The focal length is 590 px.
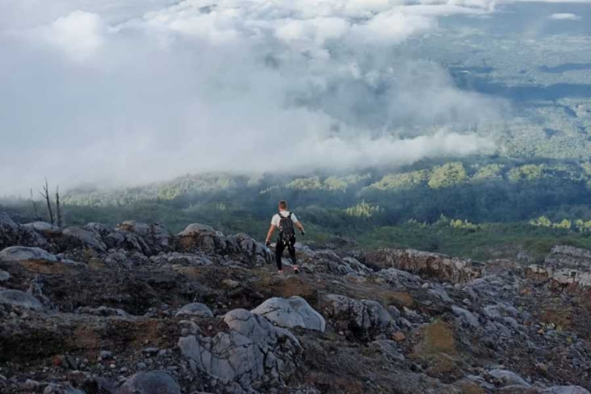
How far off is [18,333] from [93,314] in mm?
3706

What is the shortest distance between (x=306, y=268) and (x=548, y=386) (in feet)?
39.6

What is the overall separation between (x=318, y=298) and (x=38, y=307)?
9194mm

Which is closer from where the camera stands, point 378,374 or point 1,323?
point 1,323

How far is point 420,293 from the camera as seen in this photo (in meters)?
26.2

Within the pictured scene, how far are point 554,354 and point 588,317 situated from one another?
8173 mm

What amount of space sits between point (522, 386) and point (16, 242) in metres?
20.1

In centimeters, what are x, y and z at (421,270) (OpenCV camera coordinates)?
(1021, 599, 4819)

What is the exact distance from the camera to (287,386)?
45.2ft

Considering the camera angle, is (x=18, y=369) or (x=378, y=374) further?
(x=378, y=374)

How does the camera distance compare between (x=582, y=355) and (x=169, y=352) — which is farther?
(x=582, y=355)

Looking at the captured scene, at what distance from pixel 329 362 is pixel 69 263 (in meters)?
11.1

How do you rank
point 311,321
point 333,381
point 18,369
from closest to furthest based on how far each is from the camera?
1. point 18,369
2. point 333,381
3. point 311,321

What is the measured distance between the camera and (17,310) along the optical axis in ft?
47.9

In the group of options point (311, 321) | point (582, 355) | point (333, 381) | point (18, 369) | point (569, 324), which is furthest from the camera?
point (569, 324)

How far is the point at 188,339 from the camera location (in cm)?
1360

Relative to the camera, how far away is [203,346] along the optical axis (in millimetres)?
13703

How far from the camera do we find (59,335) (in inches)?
527

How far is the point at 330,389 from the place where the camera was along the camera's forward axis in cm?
1411

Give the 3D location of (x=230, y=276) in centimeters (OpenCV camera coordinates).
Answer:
(-237, 290, 2180)

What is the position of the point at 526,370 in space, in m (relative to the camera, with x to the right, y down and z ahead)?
(7.88, 5.92, 20.28)

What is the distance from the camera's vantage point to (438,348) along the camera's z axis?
64.8 feet

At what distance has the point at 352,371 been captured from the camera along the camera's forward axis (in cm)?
1530
